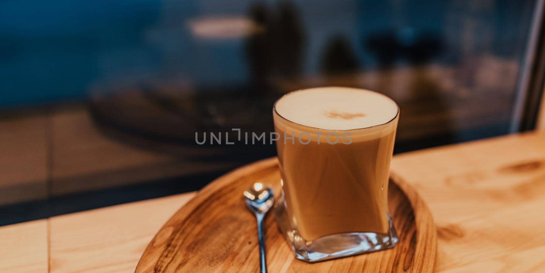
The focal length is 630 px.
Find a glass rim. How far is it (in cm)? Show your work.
Pixel: (329, 129)
Endpoints: (272, 108), (399, 114)
Size in the image = √((399 − 272)² + (114 − 108)²) = 127 px
Actual size ≈ 8.1 cm
Distance from the camera = focal length × actual size ÷ size in the image = 630 × 8.1 ÷ 127 = 40.2 cm
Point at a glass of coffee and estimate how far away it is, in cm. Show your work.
Pixel: (335, 172)
Endpoints: (335, 86), (335, 256)
Size in the image = 256 − 86 = 170 px
Actual size ≈ 11.0 cm
Distance from the camera = focal length × actual size ÷ size in the image = 630 × 11.0 ÷ 170 = 40.8 cm
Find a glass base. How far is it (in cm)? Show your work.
Pixel: (332, 240)
Endpoints: (280, 231), (393, 246)
Size in the image = √((393 − 280)² + (246 − 231)²) = 114 px
Actual size ≈ 7.6 cm
Distance from the camera = focal length × actual size ÷ size in the image = 630 × 7.6 ÷ 114 = 42.0 cm
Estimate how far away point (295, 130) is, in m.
0.386
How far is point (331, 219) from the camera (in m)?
0.417
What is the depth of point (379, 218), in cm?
42.1
